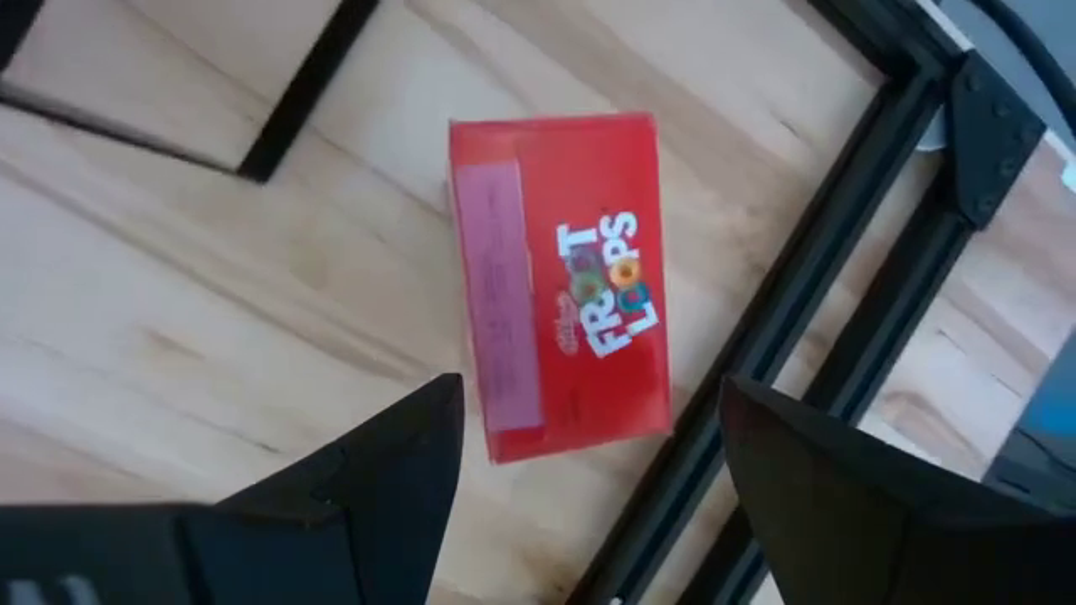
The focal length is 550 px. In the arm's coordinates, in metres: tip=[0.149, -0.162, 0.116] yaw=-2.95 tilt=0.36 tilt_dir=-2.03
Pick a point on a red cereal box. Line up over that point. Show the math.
Red cereal box: pixel (555, 177)
Where the gripper would land: (588, 392)
Gap right in the image: about -0.008 m
Gap up in the image: about 0.043 m
Image right, in the arm's axes = (cos(yaw), sin(yaw)) = (cos(-2.95), sin(-2.95)) = (-0.982, -0.190)
Image up, in the arm's axes = (-sin(yaw), cos(yaw)) = (0.190, -0.982)
Move = gap right * image right + gap up * image up = -0.008 * (-0.982, -0.190) + 0.043 * (0.190, -0.982) = (0.016, -0.041) m
New position = tip + move = (0.149, -0.162) + (0.016, -0.041) = (0.165, -0.203) m
Distance to move = sqrt(0.016^2 + (-0.041)^2) = 0.044 m
Already lined up (within 0.02 m)? 0.044 >= 0.02, so no
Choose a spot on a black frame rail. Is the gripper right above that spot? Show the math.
Black frame rail: pixel (938, 74)
Where the gripper would land: (588, 392)
Gap right in the image: about 0.201 m
Gap up in the image: about 0.115 m
Image right, in the arm's axes = (cos(yaw), sin(yaw)) = (cos(-2.95), sin(-2.95)) = (-0.982, -0.190)
Image up, in the arm's axes = (-sin(yaw), cos(yaw)) = (0.190, -0.982)
Move = gap right * image right + gap up * image up = 0.201 * (-0.982, -0.190) + 0.115 * (0.190, -0.982) = (-0.176, -0.151) m
New position = tip + move = (0.149, -0.162) + (-0.176, -0.151) = (-0.027, -0.313) m
Distance to move = sqrt((-0.176)^2 + (-0.151)^2) = 0.232 m
Lined up (within 0.02 m)? 0.232 >= 0.02, so no
